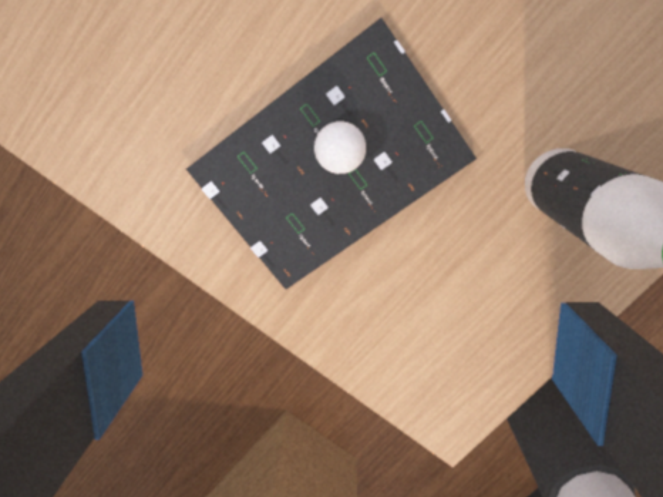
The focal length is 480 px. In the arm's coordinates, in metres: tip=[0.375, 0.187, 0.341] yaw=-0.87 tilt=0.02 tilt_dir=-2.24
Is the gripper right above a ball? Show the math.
Ball: at (340, 147)
Spot straight below the gripper: (342, 149)
Offset right in the image ~ -0.002 m
Offset up in the image ~ 0.001 m
Image right, in the arm's axes = (cos(yaw), sin(yaw)) = (cos(-0.87), sin(-0.87)) = (0.645, -0.764)
Image up, in the arm's axes = (-sin(yaw), cos(yaw)) = (0.764, 0.645)
Move = offset right * image right + offset up * image up = -0.002 * (0.645, -0.764) + 0.001 * (0.764, 0.645) = (-0.001, 0.002) m
Target = tip + move = (0.375, 0.187) + (-0.001, 0.002) = (0.374, 0.189) m
Distance to move = sqrt((-0.001)**2 + 0.002**2) = 0.002 m
Lined up (within 0.02 m)? 0.002 < 0.02, so yes
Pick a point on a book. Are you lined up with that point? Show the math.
Book: at (312, 200)
Spot straight below the gripper: (342, 149)
Offset right in the image ~ -0.028 m
Offset up in the image ~ -0.053 m
Image right, in the arm's axes = (cos(yaw), sin(yaw)) = (cos(-0.87), sin(-0.87)) = (0.645, -0.764)
Image up, in the arm's axes = (-sin(yaw), cos(yaw)) = (0.764, 0.645)
Move = offset right * image right + offset up * image up = -0.028 * (0.645, -0.764) + (-0.053) * (0.764, 0.645) = (-0.059, -0.013) m
Target = tip + move = (0.375, 0.187) + (-0.059, -0.013) = (0.316, 0.174) m
Distance to move = sqrt((-0.059)**2 + (-0.013)**2) = 0.060 m
Lined up (within 0.02 m)? 0.060 >= 0.02, so no
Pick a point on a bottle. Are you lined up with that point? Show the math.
Bottle: at (626, 215)
Spot straight below the gripper: (342, 149)
Offset right in the image ~ 0.176 m
Offset up in the image ~ -0.028 m
Image right, in the arm's axes = (cos(yaw), sin(yaw)) = (cos(-0.87), sin(-0.87)) = (0.645, -0.764)
Image up, in the arm's axes = (-sin(yaw), cos(yaw)) = (0.764, 0.645)
Move = offset right * image right + offset up * image up = 0.176 * (0.645, -0.764) + (-0.028) * (0.764, 0.645) = (0.092, -0.153) m
Target = tip + move = (0.375, 0.187) + (0.092, -0.153) = (0.467, 0.034) m
Distance to move = sqrt(0.092**2 + (-0.153)**2) = 0.179 m
Lined up (within 0.02 m)? 0.179 >= 0.02, so no
